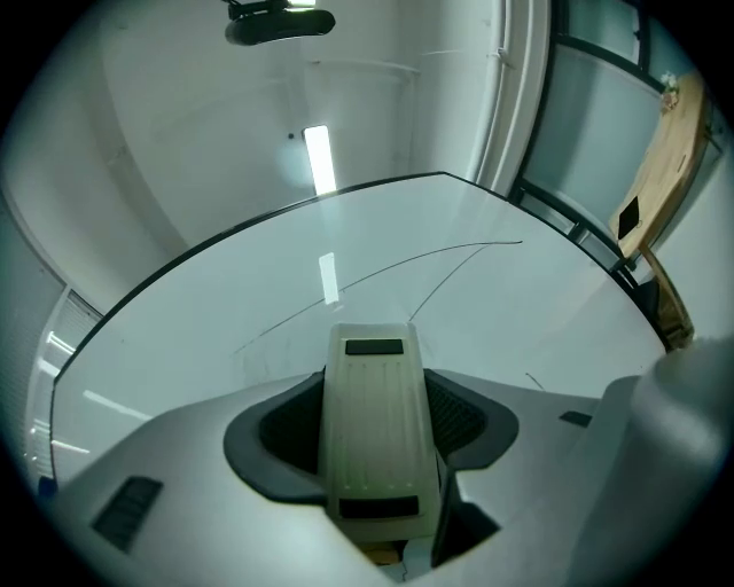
Q: Pixel 328,140 is it farther from camera than pixel 392,435? (Y/N)
A: Y
Q: When you look at this photo, can you tell me which of the two, the eraser seen at 377,425 or pixel 229,156, is positioned farther away from the camera that took it?
A: Pixel 229,156
Q: Check which of pixel 356,381 and pixel 392,247 is farther from the camera.
A: Pixel 392,247
Q: When you look at this photo, can you tell me which of the two, pixel 314,158 or pixel 454,269, is positioned farther away from the camera that took it?
A: Pixel 314,158
Q: Compute the norm of the vector from the eraser seen at 377,425 to pixel 314,158. Say it as you would aloud.
A: One thousand five hundred seventy-seven millimetres
